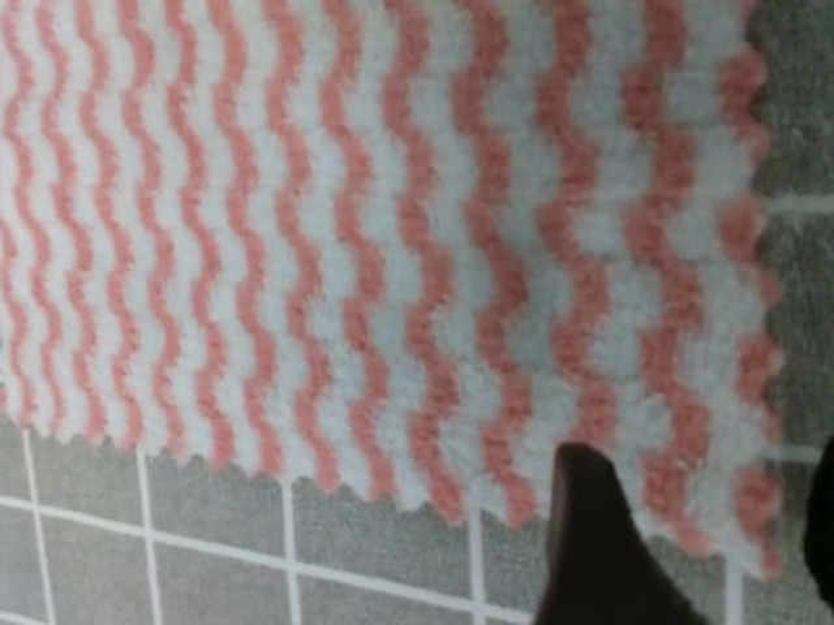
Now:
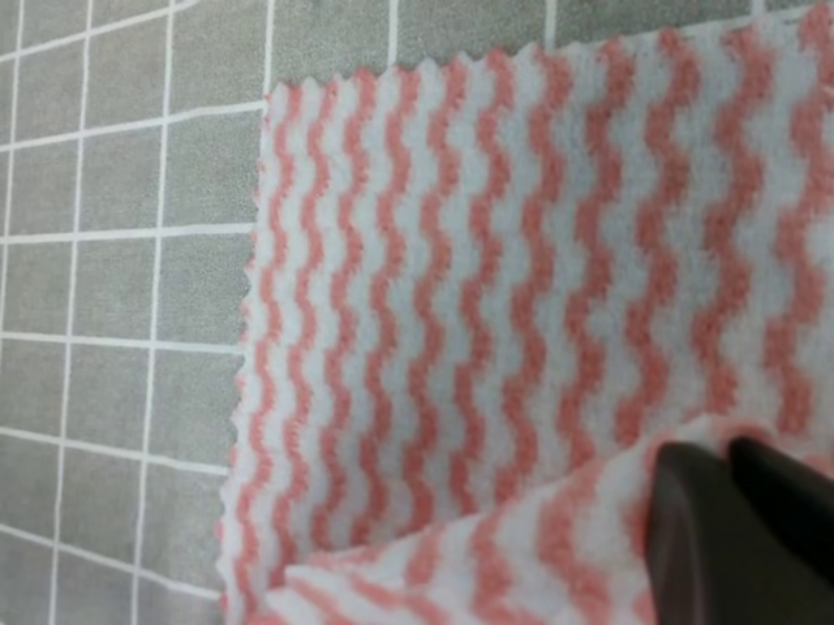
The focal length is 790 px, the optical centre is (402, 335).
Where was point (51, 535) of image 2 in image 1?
out of view
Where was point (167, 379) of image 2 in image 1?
out of view
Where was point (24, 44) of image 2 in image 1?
out of view
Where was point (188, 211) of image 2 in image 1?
out of view
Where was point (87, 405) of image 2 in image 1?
out of view
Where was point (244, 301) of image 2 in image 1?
out of view
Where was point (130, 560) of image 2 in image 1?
out of view
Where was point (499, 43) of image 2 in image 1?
out of view
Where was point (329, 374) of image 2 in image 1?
out of view
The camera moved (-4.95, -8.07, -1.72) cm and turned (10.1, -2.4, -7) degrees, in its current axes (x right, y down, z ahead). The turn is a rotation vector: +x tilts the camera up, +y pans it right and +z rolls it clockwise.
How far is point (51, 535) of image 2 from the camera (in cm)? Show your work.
In image 1: out of view, so can't triangulate
Depth ≈ 29.9 cm
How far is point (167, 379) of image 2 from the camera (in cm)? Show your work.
In image 1: out of view, so can't triangulate
Depth ≈ 26.6 cm
